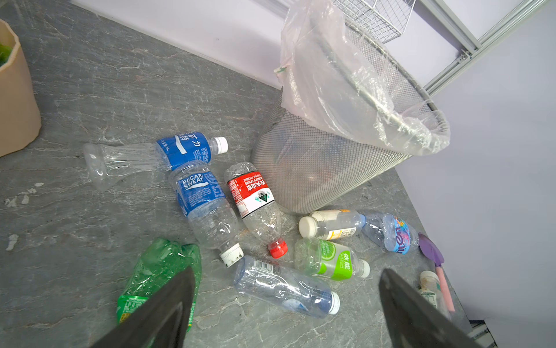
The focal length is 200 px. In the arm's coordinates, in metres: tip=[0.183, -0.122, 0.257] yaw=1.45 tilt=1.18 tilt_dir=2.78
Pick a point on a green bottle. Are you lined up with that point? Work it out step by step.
Green bottle: pixel (166, 257)
Going straight down, the gripper lands at: (189, 314)
Gap right in the image ≈ -0.048 m
Gap up in the image ≈ 0.053 m
Image right, in the arm's axes = (cos(yaw), sin(yaw)) = (cos(1.45), sin(1.45)) = (0.121, 0.993)
Image up, in the arm's axes = (-sin(yaw), cos(yaw)) = (-0.993, 0.121)
Move = gap right × image right + gap up × image up = -0.048 × (0.121, 0.993) + 0.053 × (-0.993, 0.121) = (-0.058, -0.041) m
Goal = tip + move = (0.183, -0.122) + (-0.058, -0.041) = (0.125, -0.163) m
Length of the move = √((-0.058)² + (-0.041)²) = 0.071 m
Lined up (within 0.02 m)? 0.071 ≥ 0.02, so no
